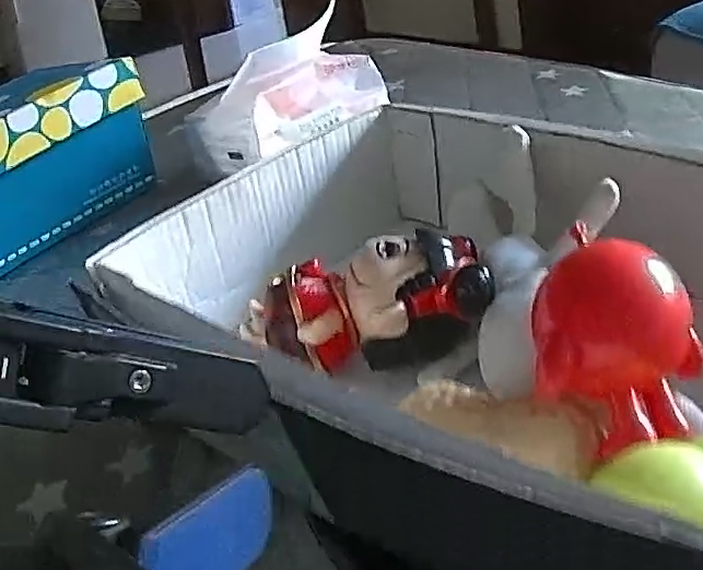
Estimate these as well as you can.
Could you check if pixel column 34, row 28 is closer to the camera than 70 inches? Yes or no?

No

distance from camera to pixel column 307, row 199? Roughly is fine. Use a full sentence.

The scene depth at pixel column 307, row 199 is 16 inches.

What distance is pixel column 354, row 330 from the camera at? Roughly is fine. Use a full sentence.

Measured from the camera, pixel column 354, row 330 is 13 inches away.

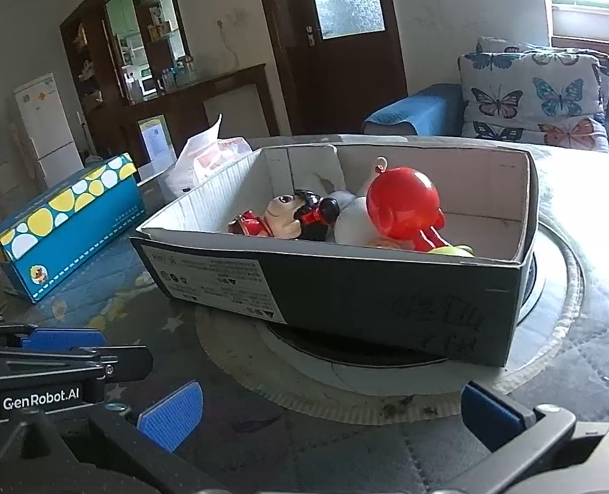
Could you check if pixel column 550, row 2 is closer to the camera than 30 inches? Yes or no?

No

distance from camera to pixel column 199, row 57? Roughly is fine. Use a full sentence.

The scene depth at pixel column 199, row 57 is 106 inches.

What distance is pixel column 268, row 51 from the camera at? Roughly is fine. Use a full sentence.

Measured from the camera, pixel column 268, row 51 is 94 inches away.

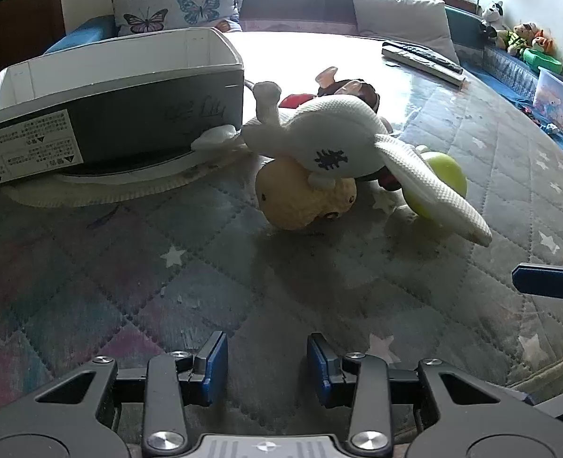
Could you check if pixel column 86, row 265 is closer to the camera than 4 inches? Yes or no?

No

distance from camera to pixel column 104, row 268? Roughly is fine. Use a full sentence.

The scene depth at pixel column 104, row 268 is 8 inches.

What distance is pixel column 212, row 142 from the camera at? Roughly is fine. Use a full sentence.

Measured from the camera, pixel column 212, row 142 is 10 inches away.

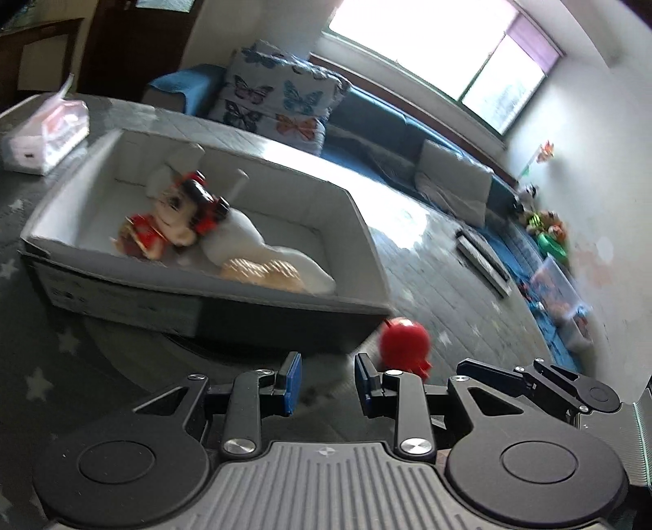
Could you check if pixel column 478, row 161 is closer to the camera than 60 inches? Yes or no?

No

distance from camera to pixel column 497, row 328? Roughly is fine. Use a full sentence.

The scene depth at pixel column 497, row 328 is 18 inches.

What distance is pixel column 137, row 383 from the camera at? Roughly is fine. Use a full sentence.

Measured from the camera, pixel column 137, row 383 is 7 inches away.

